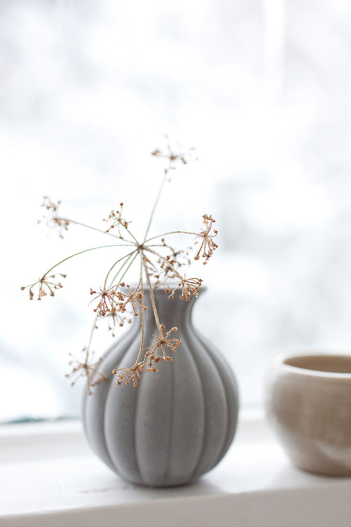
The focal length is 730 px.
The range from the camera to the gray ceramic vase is 0.48 meters.
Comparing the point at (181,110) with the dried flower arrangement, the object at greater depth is the point at (181,110).
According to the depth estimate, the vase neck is 0.49 meters from the camera.
